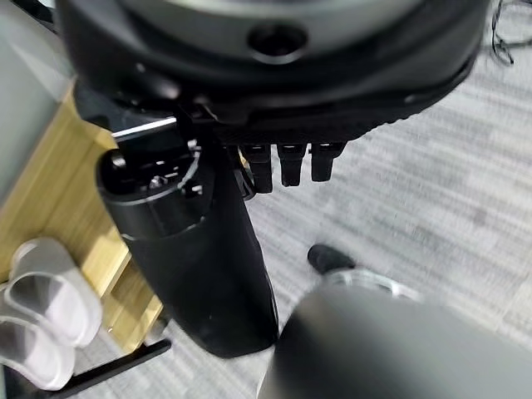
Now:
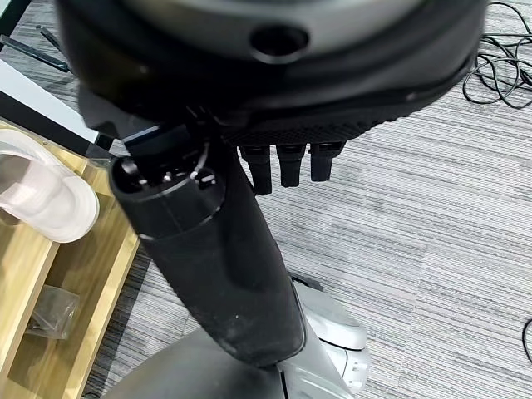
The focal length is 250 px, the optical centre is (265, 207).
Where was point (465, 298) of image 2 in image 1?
out of view
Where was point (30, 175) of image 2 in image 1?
hidden
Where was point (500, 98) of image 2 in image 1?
out of view
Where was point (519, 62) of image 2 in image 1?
out of view
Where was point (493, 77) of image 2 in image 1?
out of view
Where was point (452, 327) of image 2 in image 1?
[529, 366]
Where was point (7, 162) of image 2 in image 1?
hidden
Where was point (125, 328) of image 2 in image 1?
hidden
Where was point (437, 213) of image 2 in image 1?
out of view
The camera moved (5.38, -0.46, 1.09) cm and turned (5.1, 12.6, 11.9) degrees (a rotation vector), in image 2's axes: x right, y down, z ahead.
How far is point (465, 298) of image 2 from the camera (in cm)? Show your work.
Match in image 1: out of view, so can't triangulate
Depth ≈ 54.2 cm
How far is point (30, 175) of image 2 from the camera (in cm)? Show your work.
Match in image 1: hidden, so can't triangulate
Depth ≈ 34.8 cm
